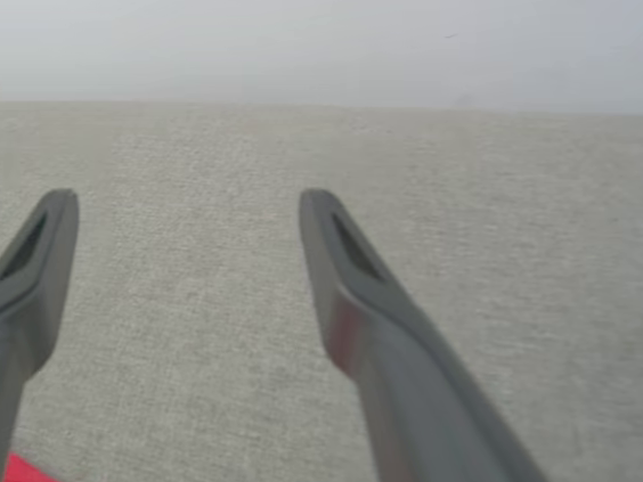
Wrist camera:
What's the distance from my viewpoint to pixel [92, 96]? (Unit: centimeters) 64.9 cm
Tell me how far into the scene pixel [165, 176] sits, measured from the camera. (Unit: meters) 0.343 m
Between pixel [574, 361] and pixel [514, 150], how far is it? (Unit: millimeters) 154 mm
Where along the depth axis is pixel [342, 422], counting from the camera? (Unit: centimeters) 22.6 cm
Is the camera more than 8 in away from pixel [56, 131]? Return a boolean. true
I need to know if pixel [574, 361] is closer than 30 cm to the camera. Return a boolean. true
